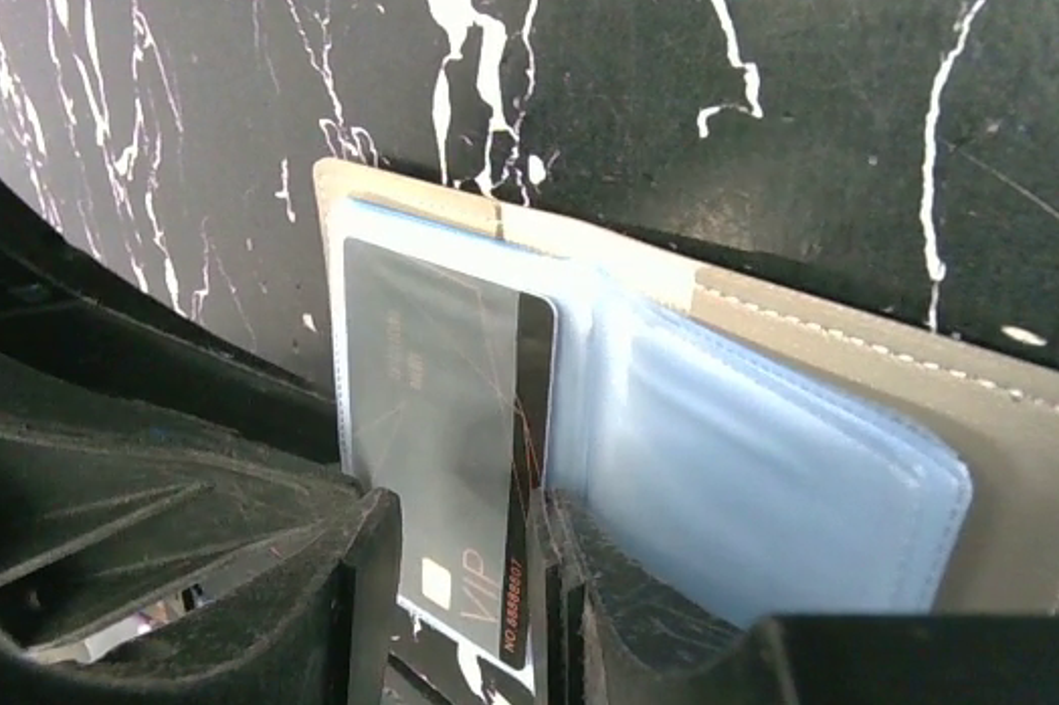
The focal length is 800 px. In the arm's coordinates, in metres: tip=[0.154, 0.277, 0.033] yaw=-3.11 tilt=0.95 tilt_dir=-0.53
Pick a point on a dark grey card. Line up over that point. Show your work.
Dark grey card: pixel (445, 384)
Where the gripper would land: (501, 486)
Gap right in the picture: about -0.015 m
Gap up in the picture: about 0.017 m
Picture right, in the arm's axes = (cos(yaw), sin(yaw)) = (cos(-3.11), sin(-3.11)) = (-1.000, -0.032)
Picture up, in the arm's axes = (-sin(yaw), cos(yaw)) = (0.032, -1.000)
Move = gap right * picture right + gap up * picture up = -0.015 * (-1.000, -0.032) + 0.017 * (0.032, -1.000) = (0.016, -0.017) m
Goal = tip + move = (0.154, 0.277) + (0.016, -0.017) = (0.170, 0.260) m
Length of the move = sqrt(0.016^2 + (-0.017)^2) = 0.023 m
Lined up before moving (within 0.02 m)? 0.023 >= 0.02, so no
